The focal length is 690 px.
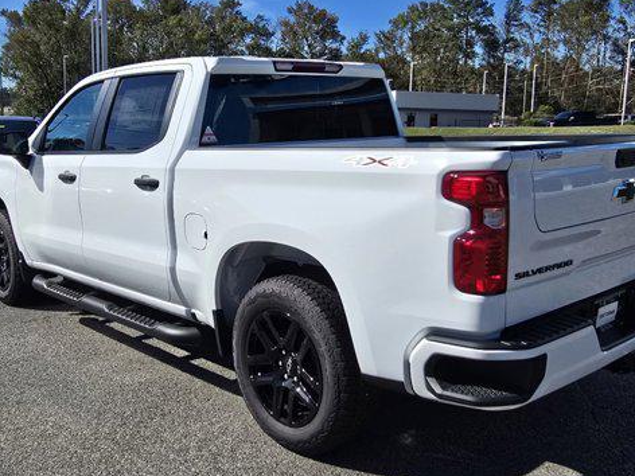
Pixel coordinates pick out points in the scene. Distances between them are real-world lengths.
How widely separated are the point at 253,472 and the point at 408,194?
5.08 ft

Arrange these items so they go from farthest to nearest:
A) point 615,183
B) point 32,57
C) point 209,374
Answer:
1. point 32,57
2. point 209,374
3. point 615,183

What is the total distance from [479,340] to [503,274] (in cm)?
27

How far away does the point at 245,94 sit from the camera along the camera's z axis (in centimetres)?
419

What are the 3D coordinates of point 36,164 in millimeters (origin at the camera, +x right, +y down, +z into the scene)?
(-2101, -551, 5231)

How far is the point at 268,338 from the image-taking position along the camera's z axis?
3.48 metres

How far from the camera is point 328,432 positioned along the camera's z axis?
320cm

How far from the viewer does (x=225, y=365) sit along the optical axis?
15.5 ft

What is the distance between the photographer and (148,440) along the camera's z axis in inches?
143

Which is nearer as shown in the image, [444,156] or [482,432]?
[444,156]

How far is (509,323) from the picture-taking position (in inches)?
107

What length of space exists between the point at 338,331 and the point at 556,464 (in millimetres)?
1287

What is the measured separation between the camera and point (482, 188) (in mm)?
2578

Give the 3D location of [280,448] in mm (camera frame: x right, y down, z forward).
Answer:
(-186, 1062, 3529)

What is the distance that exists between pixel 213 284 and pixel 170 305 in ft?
1.77

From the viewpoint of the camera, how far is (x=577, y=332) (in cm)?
284

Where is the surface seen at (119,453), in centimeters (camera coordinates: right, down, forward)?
(-98, 107, 348)

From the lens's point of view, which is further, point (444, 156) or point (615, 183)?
point (615, 183)

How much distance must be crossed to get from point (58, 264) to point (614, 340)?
3862 millimetres

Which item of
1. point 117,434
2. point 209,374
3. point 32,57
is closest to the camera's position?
point 117,434

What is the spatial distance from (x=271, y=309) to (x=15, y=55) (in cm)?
6634

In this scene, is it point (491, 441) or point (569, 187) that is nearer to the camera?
point (569, 187)

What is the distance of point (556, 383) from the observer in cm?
279
